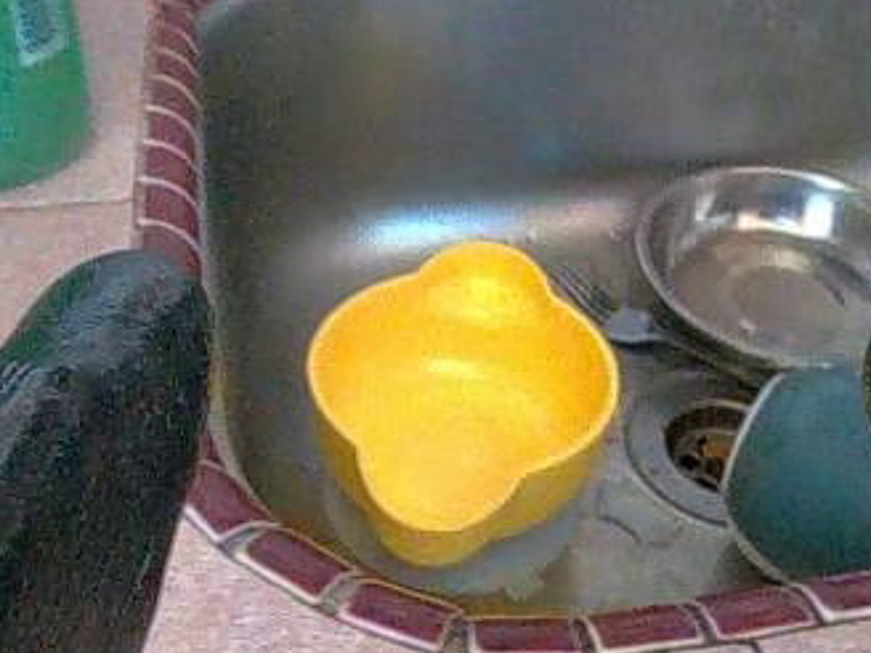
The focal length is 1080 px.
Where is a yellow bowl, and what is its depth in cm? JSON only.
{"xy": [455, 391], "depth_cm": 36.5}
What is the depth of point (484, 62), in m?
0.46
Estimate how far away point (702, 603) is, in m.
0.18
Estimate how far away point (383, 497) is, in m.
0.32
